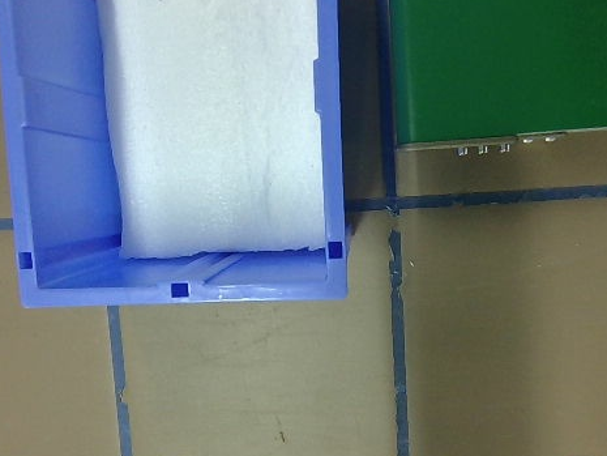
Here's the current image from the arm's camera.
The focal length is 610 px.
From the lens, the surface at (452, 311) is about 491 mm away.
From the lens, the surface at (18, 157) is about 375 mm away.
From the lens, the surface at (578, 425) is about 488 mm away.
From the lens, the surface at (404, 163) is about 486 mm away.
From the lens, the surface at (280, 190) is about 465 mm away.
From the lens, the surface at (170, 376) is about 519 mm away.
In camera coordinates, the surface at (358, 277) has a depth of 497 mm.
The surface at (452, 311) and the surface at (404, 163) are 127 mm apart.
